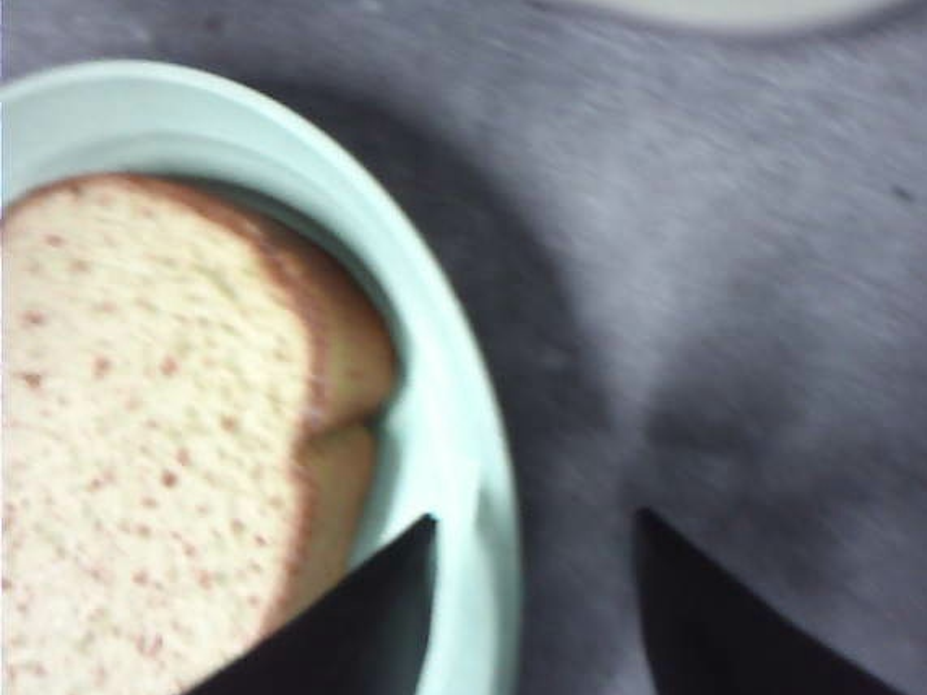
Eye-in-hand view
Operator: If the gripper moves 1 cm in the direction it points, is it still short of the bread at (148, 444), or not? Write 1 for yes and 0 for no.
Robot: 1
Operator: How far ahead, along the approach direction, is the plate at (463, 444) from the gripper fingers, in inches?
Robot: 0.6 in
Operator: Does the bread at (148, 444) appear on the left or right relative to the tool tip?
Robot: left
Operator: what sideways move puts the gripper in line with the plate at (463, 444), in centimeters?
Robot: 1.4 cm left
